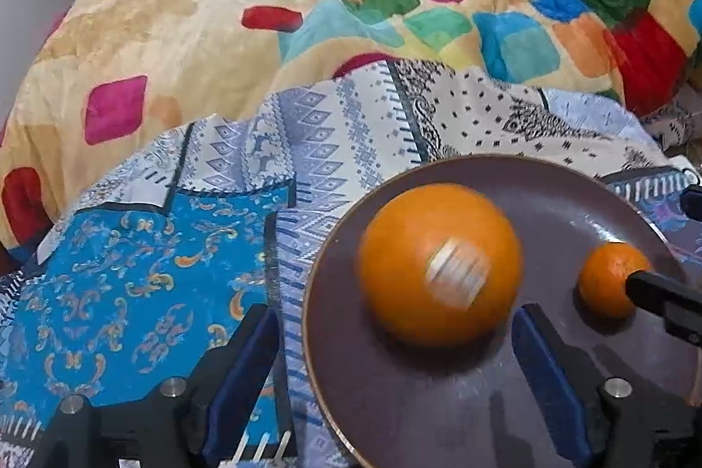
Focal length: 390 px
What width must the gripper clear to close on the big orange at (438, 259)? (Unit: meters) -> roughly 0.064 m
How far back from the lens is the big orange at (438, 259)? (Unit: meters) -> That's 0.134 m.
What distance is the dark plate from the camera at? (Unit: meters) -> It's 0.137 m away.
